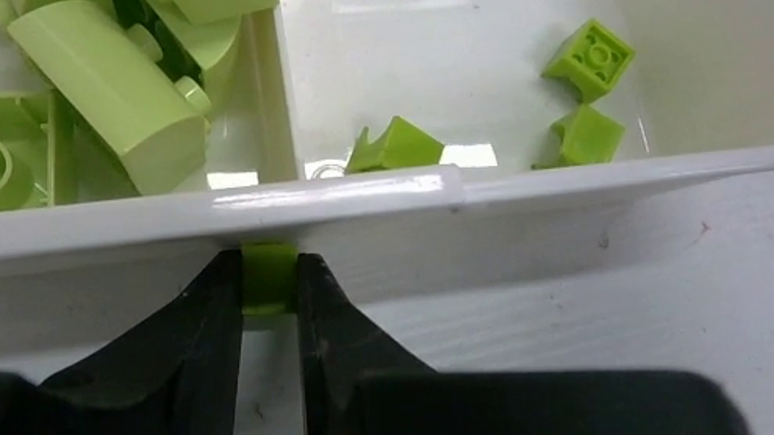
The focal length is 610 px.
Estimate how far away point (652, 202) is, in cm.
17.4
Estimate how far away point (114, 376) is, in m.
0.075
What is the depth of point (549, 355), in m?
0.160
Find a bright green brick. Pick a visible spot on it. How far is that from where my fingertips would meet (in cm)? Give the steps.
Where the fingertips would meet: at (280, 266), depth ~ 14.9 cm
Bright green brick: at (593, 57), depth ~ 16.8 cm
Forward = object depth - fingertip depth = 16.8 - 14.9 = 1.9 cm
Right of the fingertips ~ 8.6 cm
Down from the fingertips ~ -5.6 cm
Total distance = sqrt(forward**2 + right**2 + down**2) = sqrt(1.9**2 + 8.6**2 + (-5.6)**2) = 10.4 cm
